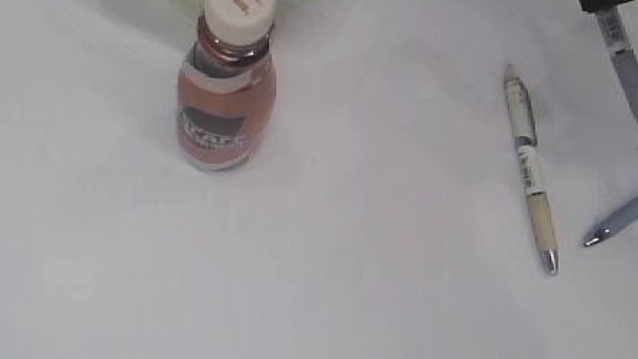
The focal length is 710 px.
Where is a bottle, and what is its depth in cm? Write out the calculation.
Position in the image: (227, 71)
Endpoints: (182, 66), (274, 70)
Size in pixels = √((274 - 182)² + (70 - 66)²) = 92 px
True size ≈ 4.9 cm
Depth = focal length × true size / size in pixels = 710 × 4.9 / 92 = 37.8 cm
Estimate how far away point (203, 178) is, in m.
0.47
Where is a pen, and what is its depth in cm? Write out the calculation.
Position in the image: (517, 97)
Endpoints: (511, 65), (551, 274)
Size in pixels = √((551 - 511)² + (274 - 65)²) = 213 px
True size ≈ 15.0 cm
Depth = focal length × true size / size in pixels = 710 × 15.0 / 213 = 50.0 cm
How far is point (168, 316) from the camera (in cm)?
44.8
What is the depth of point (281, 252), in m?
0.46
